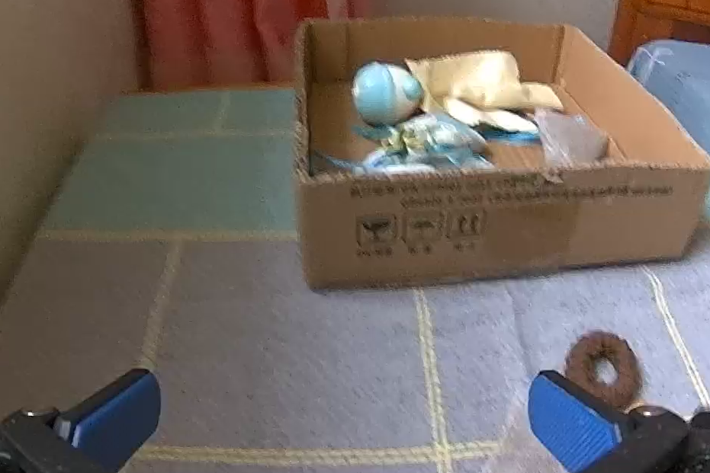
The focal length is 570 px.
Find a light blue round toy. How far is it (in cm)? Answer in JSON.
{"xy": [383, 93], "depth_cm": 40.4}
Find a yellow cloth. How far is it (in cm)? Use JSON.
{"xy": [473, 84], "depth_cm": 44.1}
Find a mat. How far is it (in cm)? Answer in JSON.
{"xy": [275, 339], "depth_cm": 29.5}
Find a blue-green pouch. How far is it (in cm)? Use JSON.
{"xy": [428, 137], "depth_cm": 35.5}
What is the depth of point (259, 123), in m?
0.46
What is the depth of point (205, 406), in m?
0.26
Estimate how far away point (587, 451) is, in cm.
10.4
